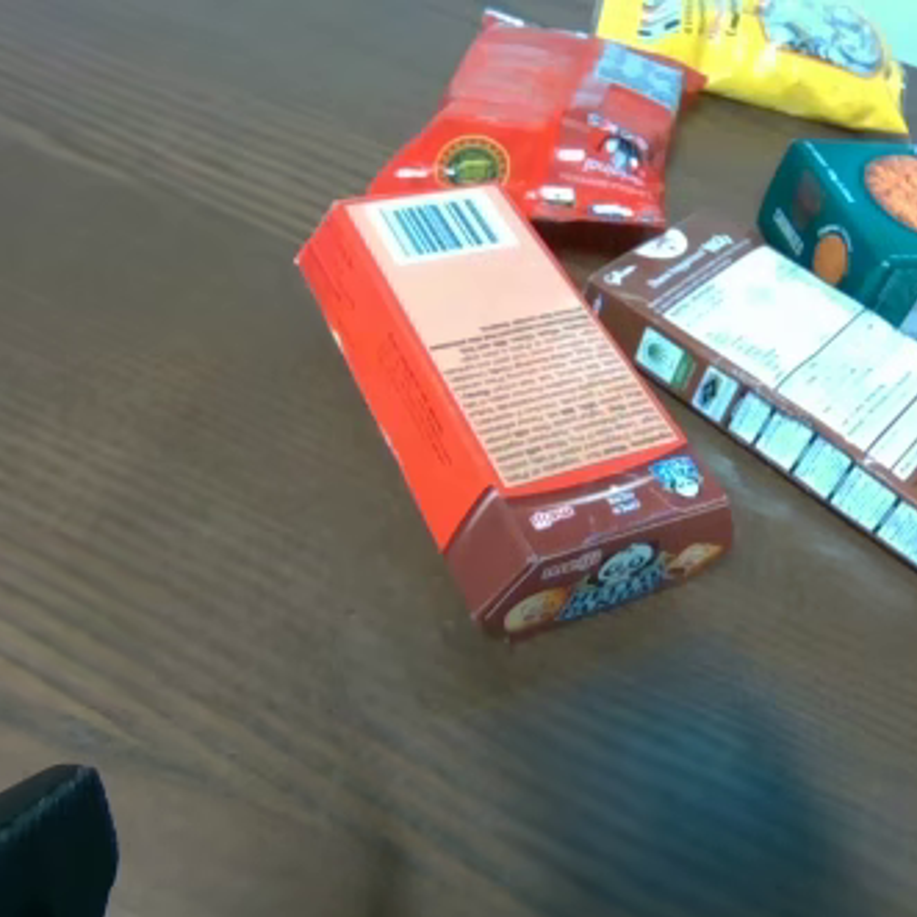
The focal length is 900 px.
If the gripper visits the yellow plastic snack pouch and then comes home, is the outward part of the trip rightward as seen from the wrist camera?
yes

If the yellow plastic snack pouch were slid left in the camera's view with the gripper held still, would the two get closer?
yes

